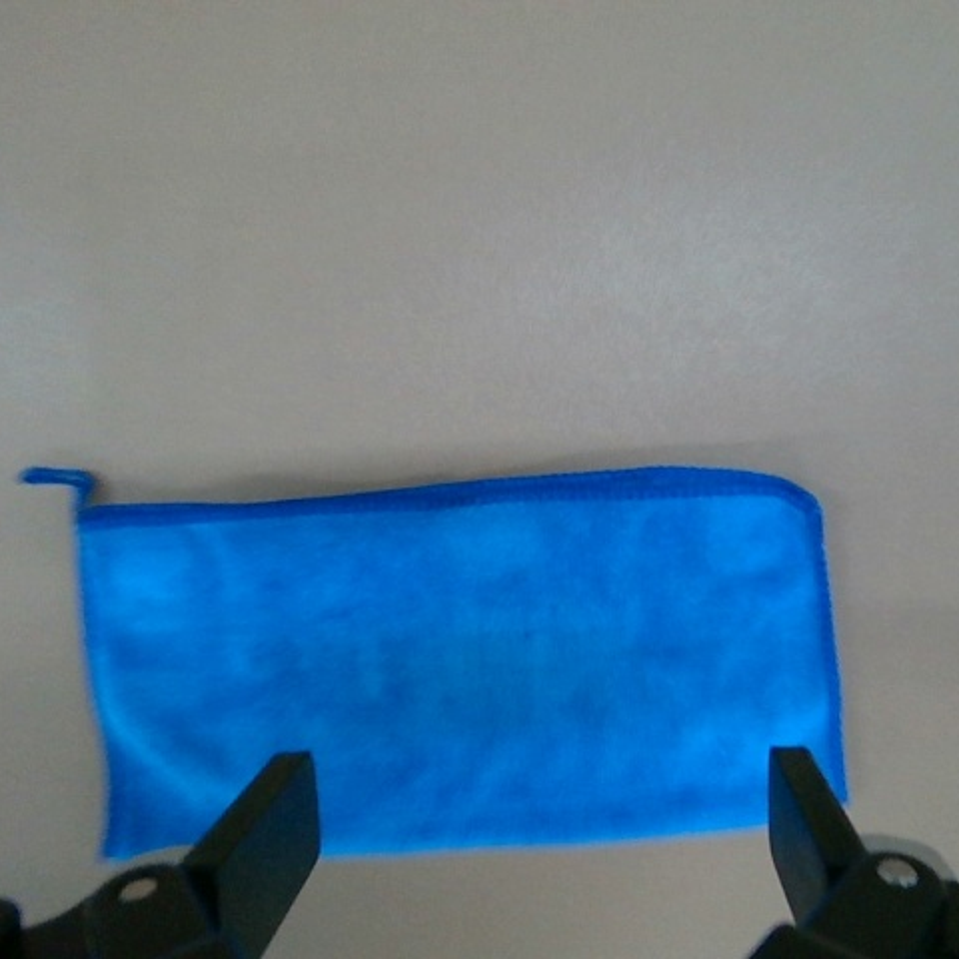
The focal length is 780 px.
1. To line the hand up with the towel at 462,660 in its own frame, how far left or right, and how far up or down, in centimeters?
left by 4.1; down by 2.9
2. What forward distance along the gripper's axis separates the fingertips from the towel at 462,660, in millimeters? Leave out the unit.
146
